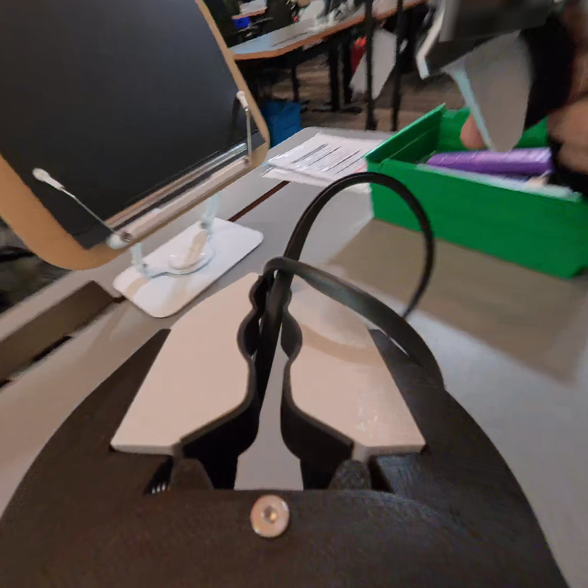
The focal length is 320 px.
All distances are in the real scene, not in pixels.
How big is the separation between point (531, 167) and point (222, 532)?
522mm

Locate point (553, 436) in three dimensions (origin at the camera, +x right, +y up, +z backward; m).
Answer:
(0.206, -0.114, -0.268)

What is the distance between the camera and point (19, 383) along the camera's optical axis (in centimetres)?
39.8

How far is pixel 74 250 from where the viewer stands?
32.1 cm

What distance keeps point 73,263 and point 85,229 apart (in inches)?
1.50

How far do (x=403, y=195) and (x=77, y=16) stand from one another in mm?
384

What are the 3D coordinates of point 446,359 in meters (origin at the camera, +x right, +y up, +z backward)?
(0.152, -0.066, -0.331)

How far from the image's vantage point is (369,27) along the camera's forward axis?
1.04 metres

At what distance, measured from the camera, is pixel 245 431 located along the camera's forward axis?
71 millimetres

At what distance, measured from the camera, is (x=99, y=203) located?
33.0 cm

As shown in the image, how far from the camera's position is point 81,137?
0.32 meters

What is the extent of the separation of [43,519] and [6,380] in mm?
509

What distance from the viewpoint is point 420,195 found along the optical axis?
1.443 feet

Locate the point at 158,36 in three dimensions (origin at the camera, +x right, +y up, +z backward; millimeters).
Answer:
(-159, 298, -366)

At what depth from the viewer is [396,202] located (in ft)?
1.56

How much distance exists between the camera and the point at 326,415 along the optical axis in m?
0.07

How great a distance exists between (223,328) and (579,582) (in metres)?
0.28

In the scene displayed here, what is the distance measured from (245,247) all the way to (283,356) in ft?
0.76
